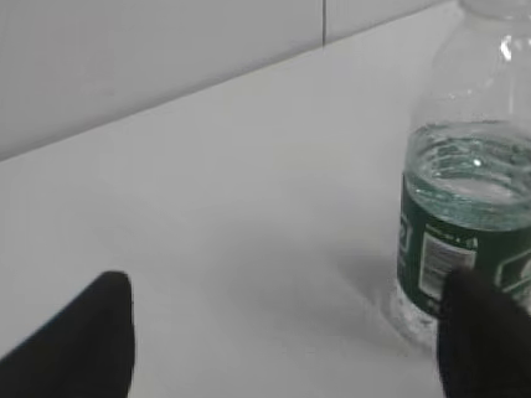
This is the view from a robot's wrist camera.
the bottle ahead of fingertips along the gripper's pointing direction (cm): 11.5
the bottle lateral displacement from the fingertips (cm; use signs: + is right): 7.7
